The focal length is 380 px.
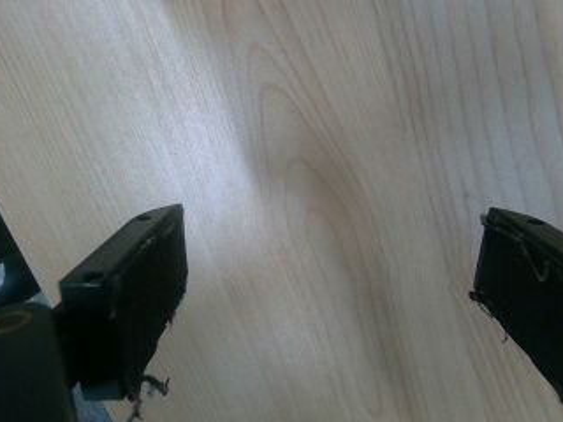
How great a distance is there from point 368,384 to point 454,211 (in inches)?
3.47

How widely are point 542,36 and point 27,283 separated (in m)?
0.477

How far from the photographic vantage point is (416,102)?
14.3 cm

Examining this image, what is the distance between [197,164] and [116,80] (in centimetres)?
4.4

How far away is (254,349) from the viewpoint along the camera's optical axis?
17.4 centimetres

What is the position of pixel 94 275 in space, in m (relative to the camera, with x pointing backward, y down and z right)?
(-0.067, 0.011, -0.032)

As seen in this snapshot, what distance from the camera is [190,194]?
0.158 m

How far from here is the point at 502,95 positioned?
141mm

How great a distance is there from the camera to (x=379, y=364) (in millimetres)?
172

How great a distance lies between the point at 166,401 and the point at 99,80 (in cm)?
14.7

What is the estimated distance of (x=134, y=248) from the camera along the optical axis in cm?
7.6

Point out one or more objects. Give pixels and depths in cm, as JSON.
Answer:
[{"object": "table", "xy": [343, 176], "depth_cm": 15.2}]

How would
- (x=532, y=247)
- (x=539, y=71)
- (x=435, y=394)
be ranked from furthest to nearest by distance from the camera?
(x=435, y=394)
(x=539, y=71)
(x=532, y=247)

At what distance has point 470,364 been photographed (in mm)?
170

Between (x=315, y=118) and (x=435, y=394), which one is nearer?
(x=315, y=118)

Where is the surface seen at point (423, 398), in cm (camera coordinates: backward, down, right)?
(-17.5, 8.7, 6.6)

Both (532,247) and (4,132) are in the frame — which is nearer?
(532,247)

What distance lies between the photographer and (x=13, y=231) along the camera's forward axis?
0.167 metres
